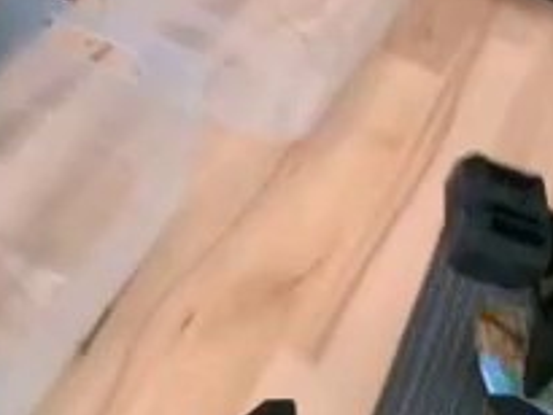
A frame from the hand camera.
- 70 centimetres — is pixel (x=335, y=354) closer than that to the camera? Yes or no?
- Yes.
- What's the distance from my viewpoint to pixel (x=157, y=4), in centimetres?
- ~55.2 centimetres.
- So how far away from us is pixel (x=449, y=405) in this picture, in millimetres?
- ~406 millimetres.
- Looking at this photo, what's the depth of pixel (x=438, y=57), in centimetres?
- ~54.7 centimetres.
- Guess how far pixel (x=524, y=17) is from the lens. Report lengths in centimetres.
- ~57.8 centimetres.
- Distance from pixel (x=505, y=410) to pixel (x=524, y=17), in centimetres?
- ~51.9 centimetres.
